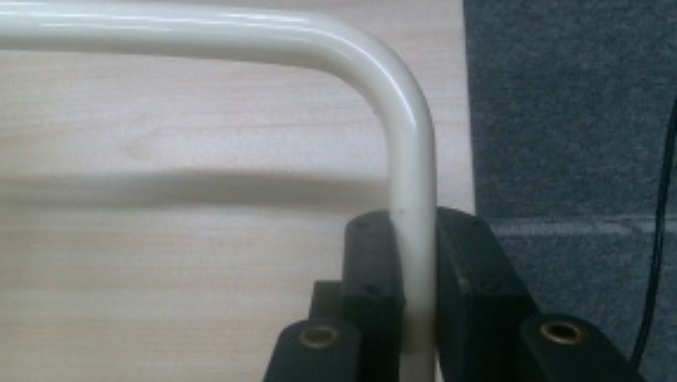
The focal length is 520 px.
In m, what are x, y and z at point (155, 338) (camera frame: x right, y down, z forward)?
(-0.066, 0.053, 0.188)

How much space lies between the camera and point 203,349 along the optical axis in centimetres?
18.5

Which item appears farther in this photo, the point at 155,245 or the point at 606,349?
the point at 155,245

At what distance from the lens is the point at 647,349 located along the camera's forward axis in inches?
28.47

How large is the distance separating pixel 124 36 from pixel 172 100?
0.108 meters

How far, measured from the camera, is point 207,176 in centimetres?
19.4

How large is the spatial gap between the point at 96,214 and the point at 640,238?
2.560 ft

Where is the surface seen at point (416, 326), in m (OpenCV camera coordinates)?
(0.014, 0.024, 0.092)

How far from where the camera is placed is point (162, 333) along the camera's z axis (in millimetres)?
187

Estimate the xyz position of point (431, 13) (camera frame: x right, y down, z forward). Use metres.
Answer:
(0.035, -0.066, 0.194)

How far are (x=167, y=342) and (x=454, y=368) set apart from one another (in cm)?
13.8

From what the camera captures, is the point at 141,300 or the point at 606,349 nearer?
the point at 606,349

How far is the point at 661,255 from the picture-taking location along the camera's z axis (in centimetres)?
74.3

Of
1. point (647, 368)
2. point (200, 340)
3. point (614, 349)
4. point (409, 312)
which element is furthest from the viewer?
point (647, 368)

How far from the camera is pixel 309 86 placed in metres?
0.195

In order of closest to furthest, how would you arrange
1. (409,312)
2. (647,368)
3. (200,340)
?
(409,312)
(200,340)
(647,368)

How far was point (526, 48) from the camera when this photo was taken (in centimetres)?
82.4

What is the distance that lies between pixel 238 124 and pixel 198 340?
3.16 inches

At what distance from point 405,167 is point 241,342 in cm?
11.8

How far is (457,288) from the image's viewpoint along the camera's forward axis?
7.7 centimetres

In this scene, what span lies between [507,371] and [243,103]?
150mm

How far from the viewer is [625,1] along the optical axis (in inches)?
32.12
